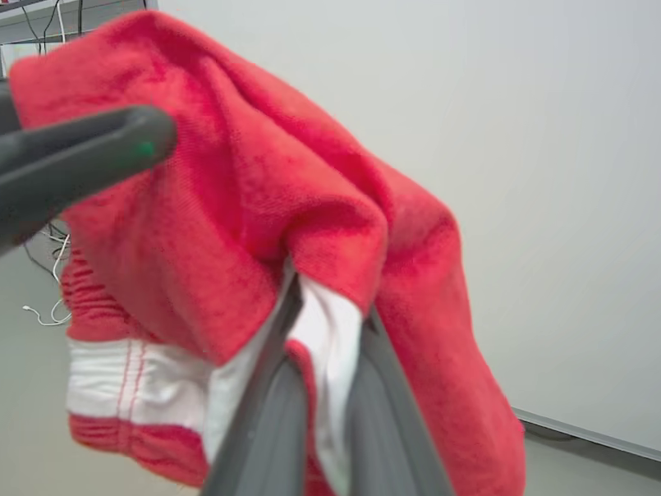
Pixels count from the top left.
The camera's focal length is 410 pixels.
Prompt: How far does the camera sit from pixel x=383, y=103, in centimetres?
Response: Roughly 55.5 centimetres.

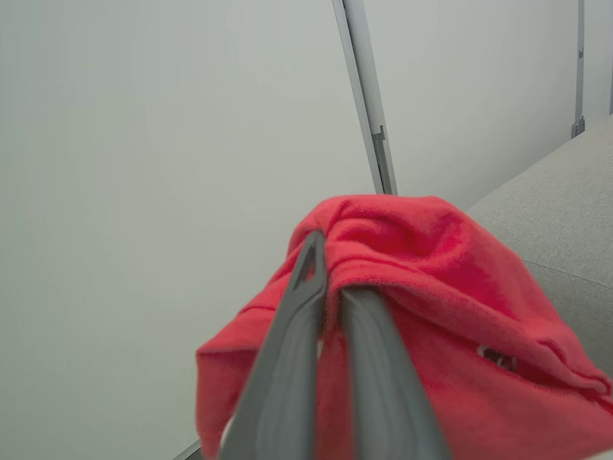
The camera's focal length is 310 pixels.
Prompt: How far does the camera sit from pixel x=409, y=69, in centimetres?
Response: Roughly 70.3 centimetres.

